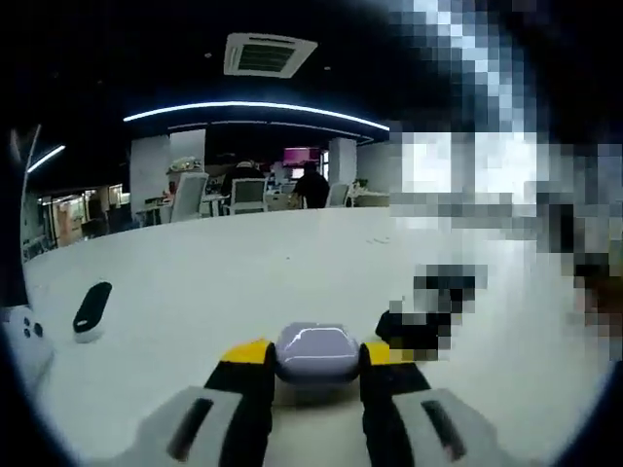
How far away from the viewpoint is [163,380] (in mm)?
90

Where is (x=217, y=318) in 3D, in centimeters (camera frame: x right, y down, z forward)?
(-9.4, 6.8, 17.3)

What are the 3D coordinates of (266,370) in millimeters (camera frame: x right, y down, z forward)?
(-22, 55, 78)

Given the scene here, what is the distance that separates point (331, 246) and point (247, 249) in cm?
16.4

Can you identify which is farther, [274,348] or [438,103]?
[438,103]

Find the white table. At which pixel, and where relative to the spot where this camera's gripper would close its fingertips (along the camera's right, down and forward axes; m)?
(243,271), offset (-0.100, -0.016, 0.157)

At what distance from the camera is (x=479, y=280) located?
236 mm

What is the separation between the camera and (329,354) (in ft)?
0.301

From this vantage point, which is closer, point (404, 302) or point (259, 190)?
point (404, 302)

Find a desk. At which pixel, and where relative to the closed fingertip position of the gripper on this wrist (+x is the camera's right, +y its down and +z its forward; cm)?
(311, 233), offset (-0.7, -8.4, 38.1)

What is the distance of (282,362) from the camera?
0.088 m

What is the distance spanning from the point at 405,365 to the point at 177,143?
4.182 m

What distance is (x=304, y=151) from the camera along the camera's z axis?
2947mm

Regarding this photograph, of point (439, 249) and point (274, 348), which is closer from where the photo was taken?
point (274, 348)

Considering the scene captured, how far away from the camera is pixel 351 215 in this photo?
811 millimetres

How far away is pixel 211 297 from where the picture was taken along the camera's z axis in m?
0.210

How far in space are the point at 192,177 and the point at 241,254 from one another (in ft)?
3.613

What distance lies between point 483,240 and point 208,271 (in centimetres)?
69.6

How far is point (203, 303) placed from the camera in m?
0.197
